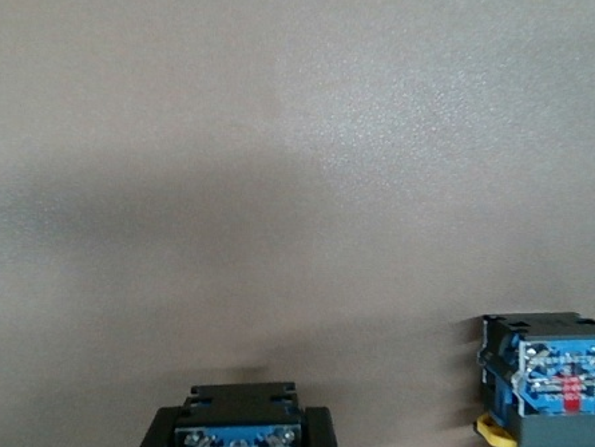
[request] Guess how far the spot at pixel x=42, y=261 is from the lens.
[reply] 17.0 centimeters.
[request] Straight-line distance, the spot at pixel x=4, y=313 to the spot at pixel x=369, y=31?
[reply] 15.4 centimeters.
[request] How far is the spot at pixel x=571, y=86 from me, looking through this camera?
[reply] 17.2 centimeters.
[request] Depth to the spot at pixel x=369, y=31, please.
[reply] 16.7 centimeters.
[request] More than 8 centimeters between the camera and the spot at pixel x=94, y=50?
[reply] Yes.
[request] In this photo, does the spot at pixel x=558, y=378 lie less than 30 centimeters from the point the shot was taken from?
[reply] Yes.
